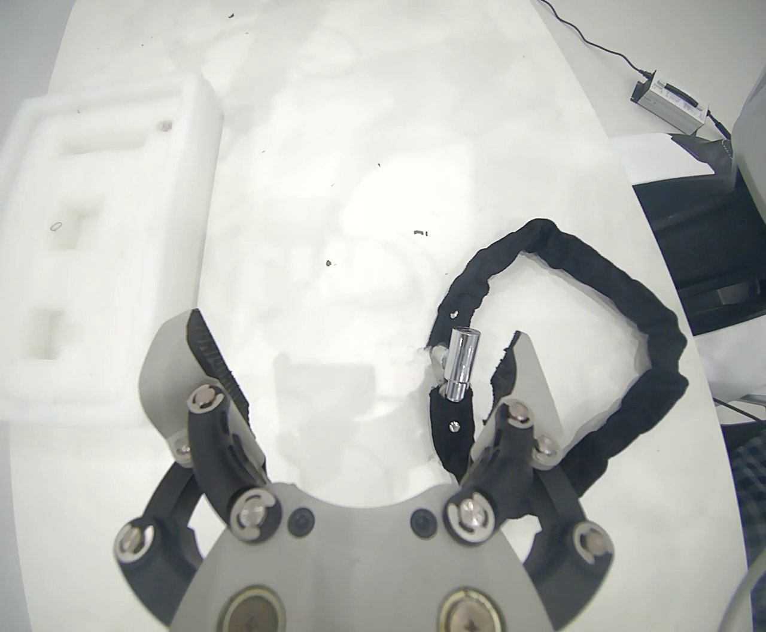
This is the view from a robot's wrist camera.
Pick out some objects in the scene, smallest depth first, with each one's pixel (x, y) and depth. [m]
- white foam block: [105, 191], 0.227 m
- white foam block: [647, 157], 0.555 m

